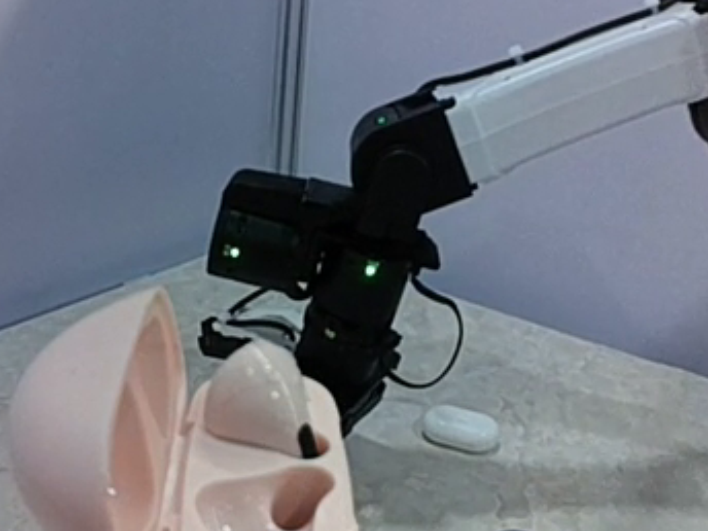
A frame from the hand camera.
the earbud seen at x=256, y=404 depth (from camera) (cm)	9
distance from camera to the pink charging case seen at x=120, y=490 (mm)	67
